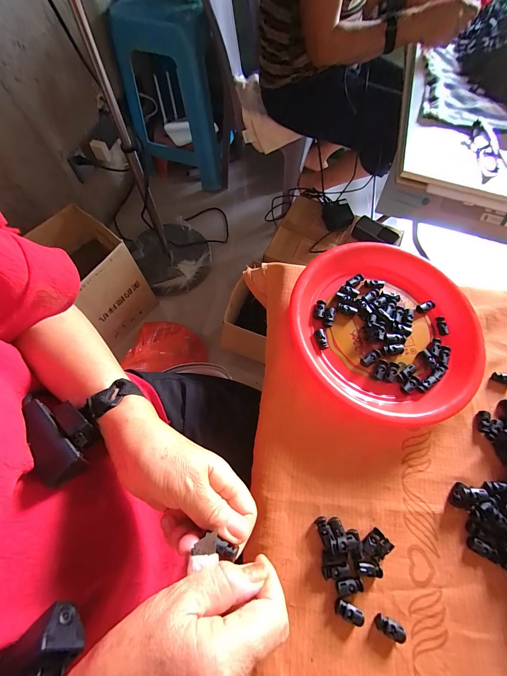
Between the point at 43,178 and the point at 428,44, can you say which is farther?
the point at 43,178

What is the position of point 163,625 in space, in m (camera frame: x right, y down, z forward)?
(-0.052, 0.165, 0.157)

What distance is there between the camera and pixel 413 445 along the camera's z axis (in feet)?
1.115

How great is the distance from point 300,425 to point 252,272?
28.4 cm

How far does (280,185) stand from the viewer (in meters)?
1.168

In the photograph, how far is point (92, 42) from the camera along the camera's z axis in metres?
0.484

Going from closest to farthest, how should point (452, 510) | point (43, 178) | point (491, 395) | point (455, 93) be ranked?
point (452, 510)
point (491, 395)
point (455, 93)
point (43, 178)

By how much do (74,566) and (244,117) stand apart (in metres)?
1.094

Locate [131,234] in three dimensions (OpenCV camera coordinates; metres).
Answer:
(-0.501, -0.423, 1.123)

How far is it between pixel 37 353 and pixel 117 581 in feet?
0.719

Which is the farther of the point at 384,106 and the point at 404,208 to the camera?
the point at 384,106

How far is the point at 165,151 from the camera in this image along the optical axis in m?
1.051

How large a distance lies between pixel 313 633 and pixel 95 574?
218 mm

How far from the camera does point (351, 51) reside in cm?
68.7

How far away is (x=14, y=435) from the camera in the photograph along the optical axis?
0.629 feet

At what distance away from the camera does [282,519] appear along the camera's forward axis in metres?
0.303

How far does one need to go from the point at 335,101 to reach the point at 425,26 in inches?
9.37

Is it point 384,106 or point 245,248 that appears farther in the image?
point 245,248

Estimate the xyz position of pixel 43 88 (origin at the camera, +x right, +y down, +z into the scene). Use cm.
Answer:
(-53.7, -63.8, 69.9)

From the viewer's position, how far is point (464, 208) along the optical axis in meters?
0.611

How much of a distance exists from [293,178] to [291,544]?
3.880 ft

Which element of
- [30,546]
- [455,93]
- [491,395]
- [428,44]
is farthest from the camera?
[428,44]

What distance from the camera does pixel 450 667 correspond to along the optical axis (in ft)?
0.877
